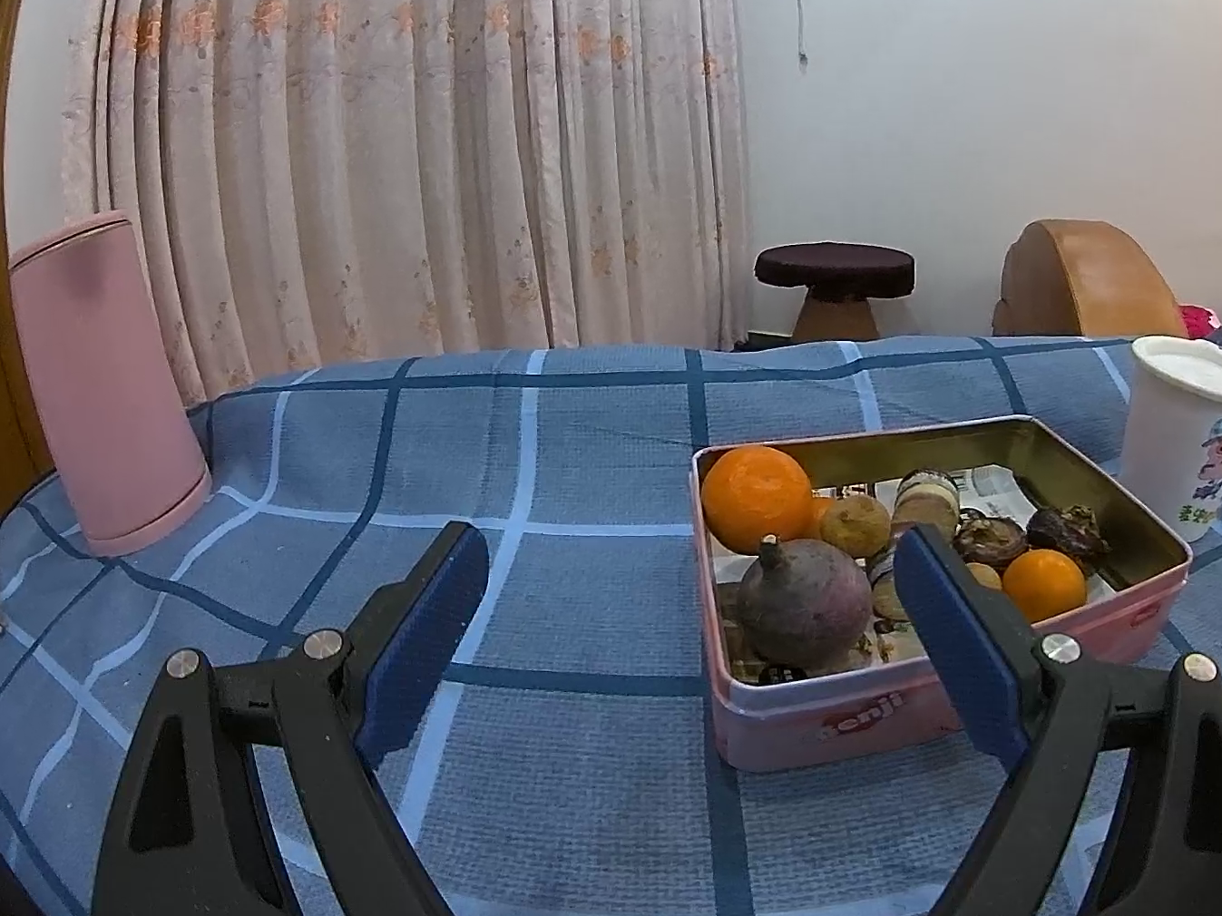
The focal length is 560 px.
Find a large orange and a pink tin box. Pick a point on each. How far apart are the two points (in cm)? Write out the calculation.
Large orange: pixel (755, 489), depth ≈ 21.7 cm
Pink tin box: pixel (886, 706), depth ≈ 14.1 cm
Difference across the image ≈ 6.6 cm
Depth difference = 21.7 − 14.1 = 7.6 cm
Total distance = √(difference across the image² + depth difference²) = √(6.6² + 7.6²) = 10.1 cm
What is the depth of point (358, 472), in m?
0.318
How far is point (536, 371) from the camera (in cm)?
35.5
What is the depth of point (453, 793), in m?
0.138
